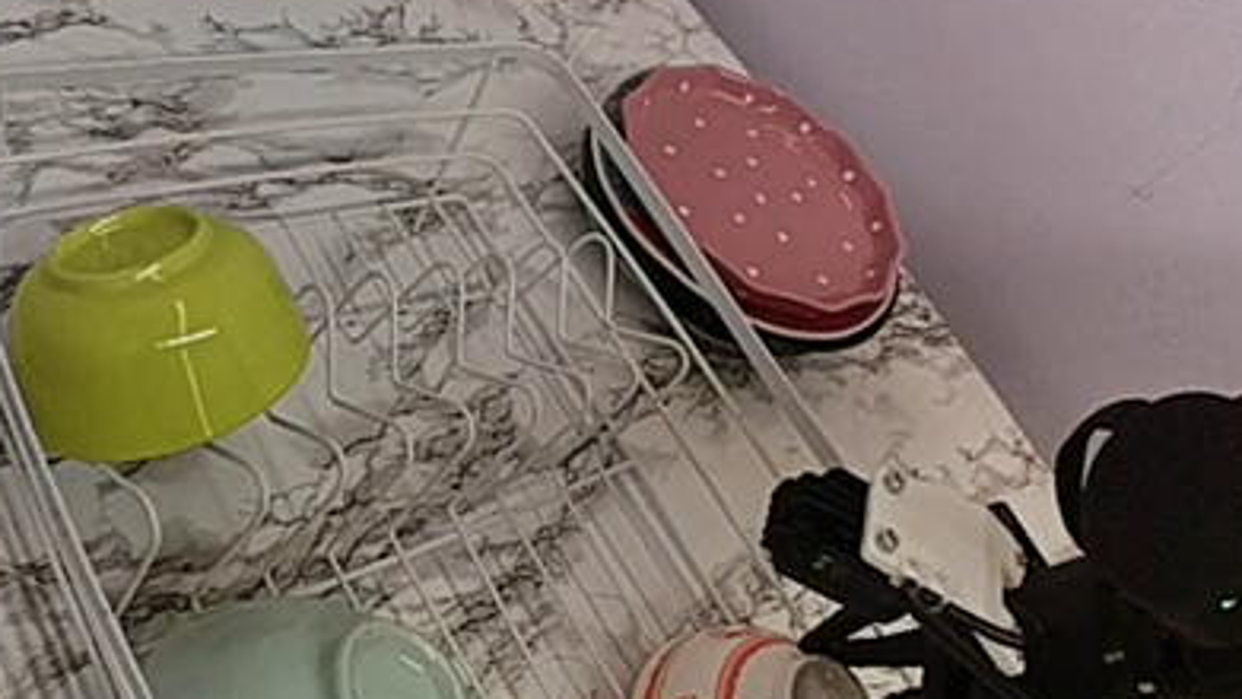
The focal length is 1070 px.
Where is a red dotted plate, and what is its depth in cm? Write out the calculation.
Position in the image: (776, 195)
Edges: (675, 68), (860, 303)
Apparent size = sqrt((860 - 675)**2 + (303 - 68)**2) = 299 px
Actual size ~ 18.9 cm
Distance = focal length * actual size / apparent size = 1070 * 18.9 / 299 = 67.6 cm
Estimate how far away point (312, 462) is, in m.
0.450
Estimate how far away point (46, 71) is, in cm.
49.5
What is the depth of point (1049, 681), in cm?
30.5
